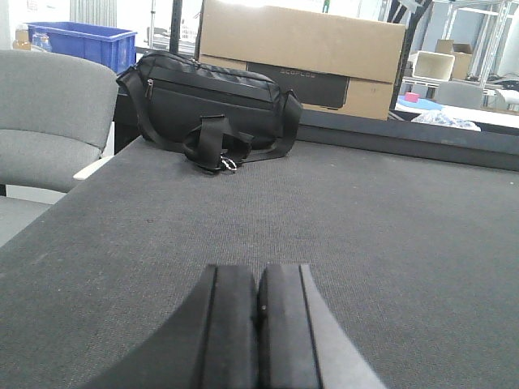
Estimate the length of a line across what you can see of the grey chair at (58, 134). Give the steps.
True size: about 39.7 cm
Edges: (58, 54), (58, 190)
Size in the image = 190 - 54 = 136 px
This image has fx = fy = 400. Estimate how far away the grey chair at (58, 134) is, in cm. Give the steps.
Distance = focal length * true size / size in the image = 400 * 39.7 / 136 = 116.8 cm
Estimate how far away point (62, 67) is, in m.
1.158
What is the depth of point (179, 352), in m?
0.072
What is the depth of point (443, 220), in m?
0.605
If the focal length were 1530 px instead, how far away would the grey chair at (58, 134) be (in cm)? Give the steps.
Distance = focal length * true size / size in the image = 1530 * 39.7 / 136 = 446.6 cm
